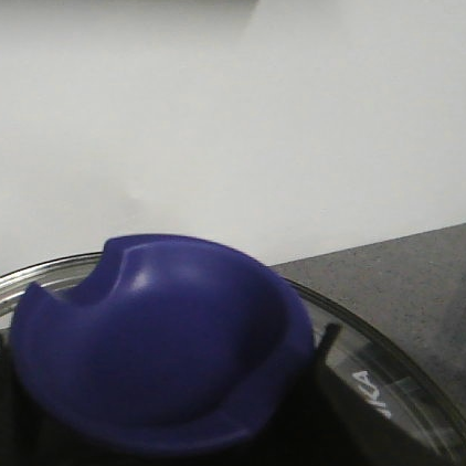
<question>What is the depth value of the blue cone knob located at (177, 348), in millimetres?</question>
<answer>119 millimetres.</answer>
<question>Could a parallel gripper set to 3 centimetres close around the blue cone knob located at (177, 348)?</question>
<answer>No</answer>
